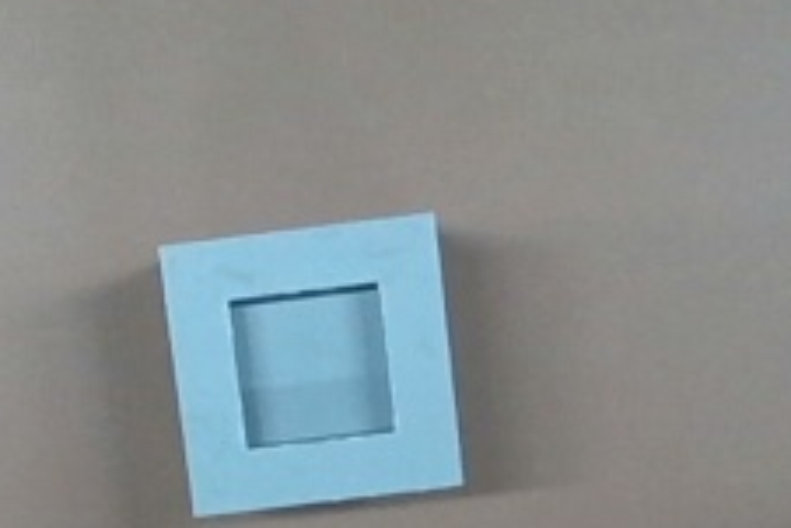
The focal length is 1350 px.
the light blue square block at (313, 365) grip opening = 8.9 cm.
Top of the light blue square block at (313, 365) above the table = 8.0 cm.
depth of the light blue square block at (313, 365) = 44.8 cm.
